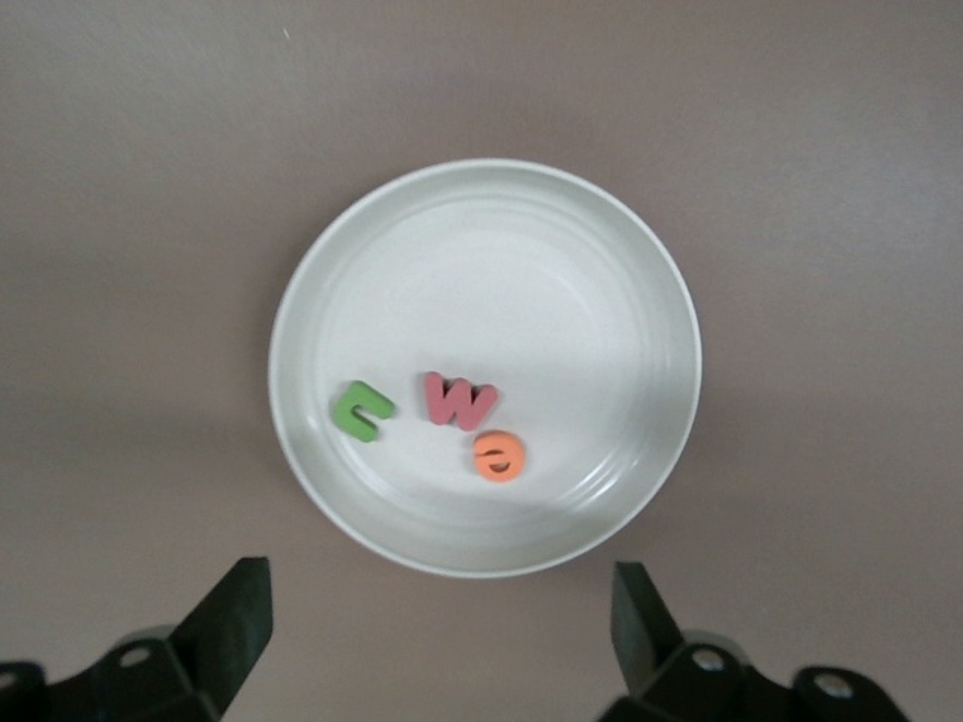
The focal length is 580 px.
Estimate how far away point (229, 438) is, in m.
0.289
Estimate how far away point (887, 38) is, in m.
0.267
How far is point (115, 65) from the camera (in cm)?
24.6
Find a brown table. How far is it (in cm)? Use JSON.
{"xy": [137, 181], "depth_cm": 25.8}
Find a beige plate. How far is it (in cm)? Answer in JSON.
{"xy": [602, 271], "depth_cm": 27.1}
